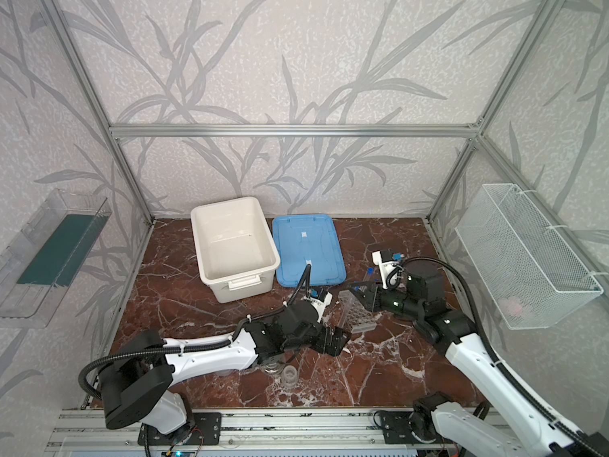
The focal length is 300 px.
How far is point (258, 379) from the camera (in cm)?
83.3
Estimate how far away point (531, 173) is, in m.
0.801
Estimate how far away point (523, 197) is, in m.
0.782
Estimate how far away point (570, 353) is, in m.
0.694
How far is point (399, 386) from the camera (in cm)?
82.3
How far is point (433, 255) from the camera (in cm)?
113.0
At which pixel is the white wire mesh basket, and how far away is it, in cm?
(532, 273), 64.5 cm
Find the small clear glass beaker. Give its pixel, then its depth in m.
(289, 380), 0.824 m
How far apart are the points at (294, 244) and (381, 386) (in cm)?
55.1
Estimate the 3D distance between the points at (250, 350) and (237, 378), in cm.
34.0
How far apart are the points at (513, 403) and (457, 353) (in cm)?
9.7
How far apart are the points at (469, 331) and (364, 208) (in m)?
0.786
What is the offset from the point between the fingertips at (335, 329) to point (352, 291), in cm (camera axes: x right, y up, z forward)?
3.7, 10.4, -2.8
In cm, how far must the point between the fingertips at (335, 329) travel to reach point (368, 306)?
14.4
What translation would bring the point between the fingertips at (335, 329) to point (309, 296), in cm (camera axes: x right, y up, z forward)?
-7.8, 10.0, -7.9
